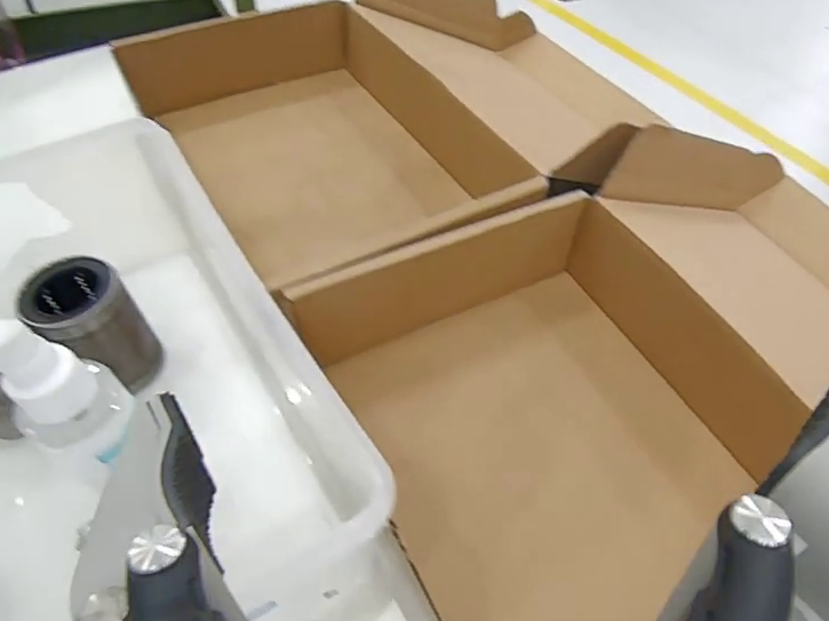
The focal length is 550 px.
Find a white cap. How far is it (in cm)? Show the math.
Pixel: (41, 375)
Endpoints: (7, 393), (55, 344)
Span in pixels = √((55 − 7)² + (393 − 344)²) = 69 px
Real span ≈ 2.5 cm
Depth = focal length × real span / span in pixels = 550 × 2.5 / 69 = 19.9 cm
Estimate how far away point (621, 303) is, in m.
0.38
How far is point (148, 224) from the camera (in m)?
0.37
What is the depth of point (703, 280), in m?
0.34
